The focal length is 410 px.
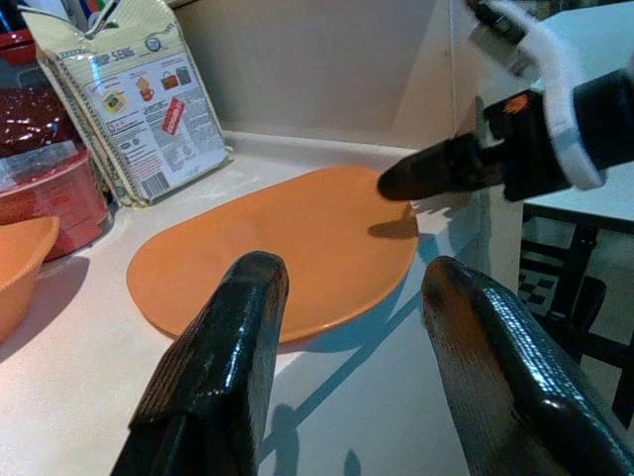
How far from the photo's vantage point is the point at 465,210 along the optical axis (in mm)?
332

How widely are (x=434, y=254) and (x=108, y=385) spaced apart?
0.801ft

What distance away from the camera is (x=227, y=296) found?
7.4 centimetres

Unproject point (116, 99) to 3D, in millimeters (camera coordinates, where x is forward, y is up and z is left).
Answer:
(443, 152, 230)

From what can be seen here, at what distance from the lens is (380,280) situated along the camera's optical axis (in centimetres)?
26.5

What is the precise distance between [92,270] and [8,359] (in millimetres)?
110

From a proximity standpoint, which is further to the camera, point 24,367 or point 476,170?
point 24,367

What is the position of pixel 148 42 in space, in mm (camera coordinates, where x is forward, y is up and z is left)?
(455, 222, 200)

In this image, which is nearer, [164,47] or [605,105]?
[605,105]

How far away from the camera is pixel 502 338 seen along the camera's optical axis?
0.065 meters

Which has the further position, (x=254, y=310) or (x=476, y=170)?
(x=476, y=170)

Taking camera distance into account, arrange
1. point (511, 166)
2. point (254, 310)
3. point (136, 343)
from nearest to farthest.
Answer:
point (254, 310) < point (511, 166) < point (136, 343)

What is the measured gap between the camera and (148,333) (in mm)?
280

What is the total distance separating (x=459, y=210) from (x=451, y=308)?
0.262 metres

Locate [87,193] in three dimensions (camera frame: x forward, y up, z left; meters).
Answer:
(0.426, 0.046, 0.251)

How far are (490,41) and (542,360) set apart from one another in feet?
0.714

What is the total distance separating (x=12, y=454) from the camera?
21.7 centimetres

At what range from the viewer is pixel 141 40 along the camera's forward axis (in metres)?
0.456

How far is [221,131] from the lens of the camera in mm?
595

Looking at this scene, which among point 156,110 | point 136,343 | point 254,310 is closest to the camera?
point 254,310

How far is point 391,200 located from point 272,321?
0.718 ft

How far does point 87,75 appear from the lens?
0.424 metres

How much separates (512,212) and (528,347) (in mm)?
376
